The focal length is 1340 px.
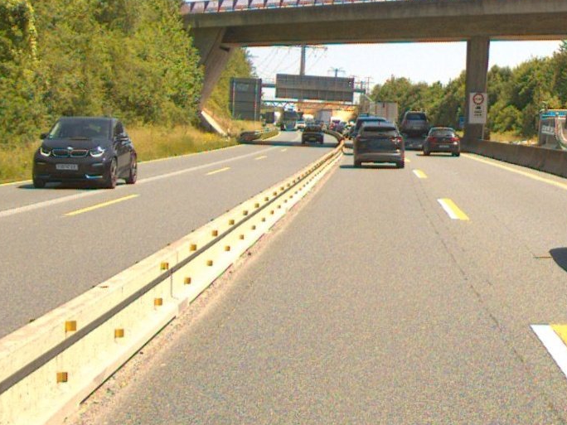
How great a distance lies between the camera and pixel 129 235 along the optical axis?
1863 centimetres

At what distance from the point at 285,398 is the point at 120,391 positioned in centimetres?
96

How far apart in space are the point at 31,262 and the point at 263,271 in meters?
2.63

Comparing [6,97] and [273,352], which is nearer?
[273,352]

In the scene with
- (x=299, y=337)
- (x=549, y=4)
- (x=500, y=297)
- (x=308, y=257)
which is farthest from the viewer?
(x=549, y=4)

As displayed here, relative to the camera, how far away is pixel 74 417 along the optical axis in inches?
280

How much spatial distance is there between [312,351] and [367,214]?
13843 mm

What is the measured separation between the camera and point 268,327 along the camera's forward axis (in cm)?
1018

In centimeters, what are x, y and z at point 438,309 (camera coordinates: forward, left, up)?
(1119, -129, -77)

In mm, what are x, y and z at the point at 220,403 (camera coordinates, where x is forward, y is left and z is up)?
(7555, 337, -1005)

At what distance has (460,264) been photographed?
14766 mm

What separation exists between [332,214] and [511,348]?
13757 mm

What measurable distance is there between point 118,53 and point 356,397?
191ft

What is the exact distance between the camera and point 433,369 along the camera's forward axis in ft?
27.8

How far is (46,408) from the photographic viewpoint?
6749 millimetres

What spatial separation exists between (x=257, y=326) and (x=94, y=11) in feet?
169

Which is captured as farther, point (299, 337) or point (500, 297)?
point (500, 297)

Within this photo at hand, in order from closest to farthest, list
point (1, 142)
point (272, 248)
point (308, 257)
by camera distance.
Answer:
1. point (308, 257)
2. point (272, 248)
3. point (1, 142)

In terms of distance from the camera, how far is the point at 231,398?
25.2ft

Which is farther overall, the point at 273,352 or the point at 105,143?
the point at 105,143

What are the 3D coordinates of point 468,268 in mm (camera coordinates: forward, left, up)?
(14494, -2008, -581)

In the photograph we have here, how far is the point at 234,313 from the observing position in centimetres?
1110

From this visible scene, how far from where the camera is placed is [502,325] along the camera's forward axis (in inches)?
408
